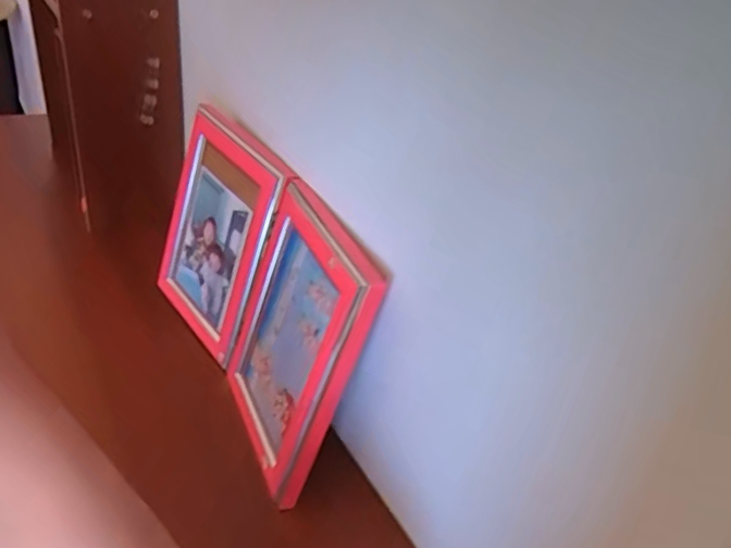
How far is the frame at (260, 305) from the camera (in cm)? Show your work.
Edge pixels: (201, 104), (285, 509)
True size ≈ 34.1 cm
Size in the image = √((285 - 201)² + (509 - 104)²) = 414 px
Focal length ≈ 650 px
Depth = focal length · true size / size in the image = 650 · 34.1 / 414 = 53.5 cm
